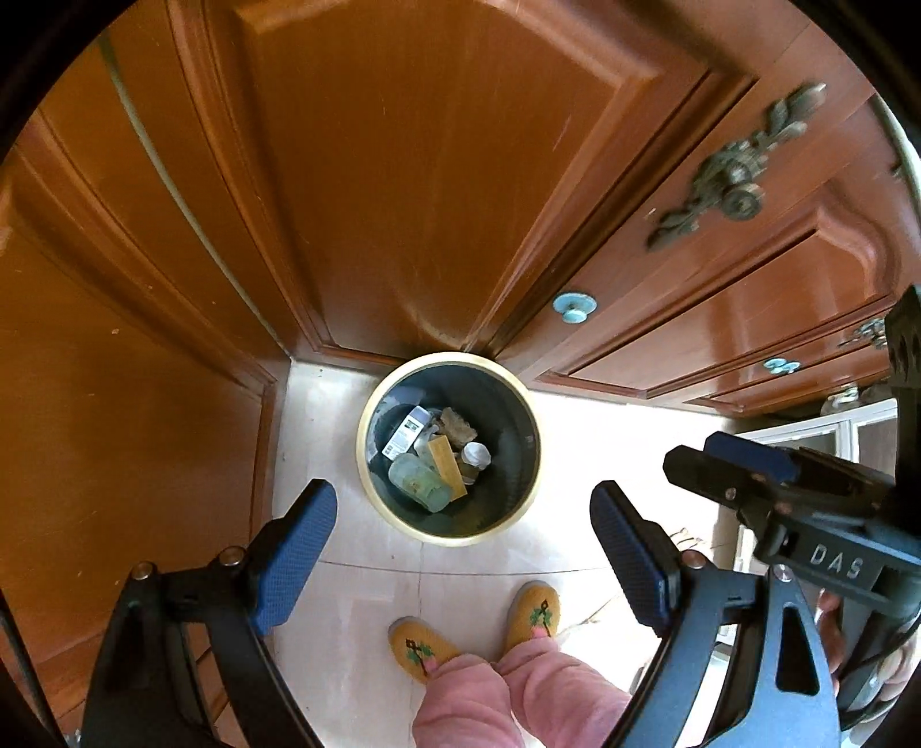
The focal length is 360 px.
[request] Seen from the camera, which is farther off, the small white wad or the wooden cabinet doors?
[reply] The small white wad.
[request] Of the yellow box and the trash bin, which one is farther from the camera?
[reply] The yellow box.
[request] How wide is the crumpled green carton where the fingers would close on it?
[reply] Around 65 millimeters.
[request] How long is the crumpled green carton?
[reply] Around 114 millimeters.
